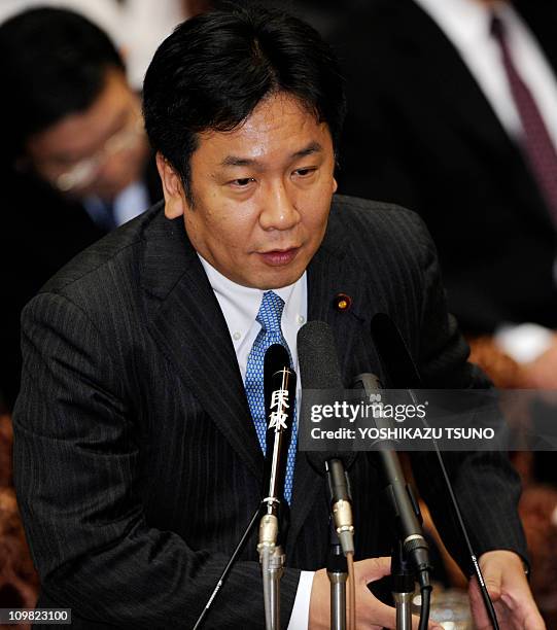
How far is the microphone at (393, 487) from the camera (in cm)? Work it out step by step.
Edge pixels: (366, 373), (423, 573)
Real span parallel to the image plane ≈ 18.8 cm
Span in pixels = √((423 − 366)² + (573 − 373)²) = 208 px
Focal length ≈ 4550 px
Distance from the camera = focal length × real span ÷ span in pixels = 4550 × 18.8 ÷ 208 = 411.2 cm
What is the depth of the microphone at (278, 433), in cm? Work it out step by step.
Edge pixels: (279, 344), (278, 544)
Real span parallel to the image plane ≈ 18.0 cm
Span in pixels = √((279 − 278)² + (544 − 344)²) = 200 px
Distance from the camera = focal length × real span ÷ span in pixels = 4550 × 18.0 ÷ 200 = 409.5 cm
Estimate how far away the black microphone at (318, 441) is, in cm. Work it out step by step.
Edge pixels: (324, 322), (343, 555)
Real span parallel to the image plane ≈ 21.4 cm
Span in pixels = √((343 − 324)² + (555 − 322)²) = 234 px
Distance from the camera = focal length × real span ÷ span in pixels = 4550 × 21.4 ÷ 234 = 416.1 cm
